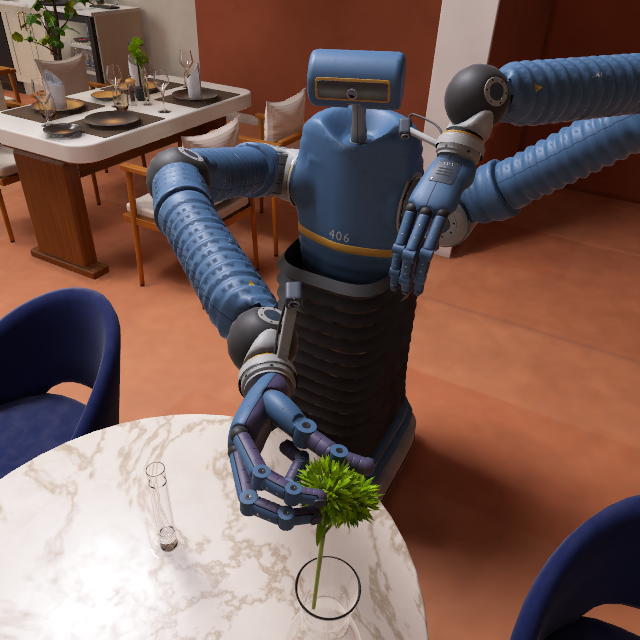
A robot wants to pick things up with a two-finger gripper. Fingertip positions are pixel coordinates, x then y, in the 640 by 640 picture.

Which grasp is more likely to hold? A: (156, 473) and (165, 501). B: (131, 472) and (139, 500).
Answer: A

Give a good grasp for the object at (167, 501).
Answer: [[141, 488], [174, 479]]

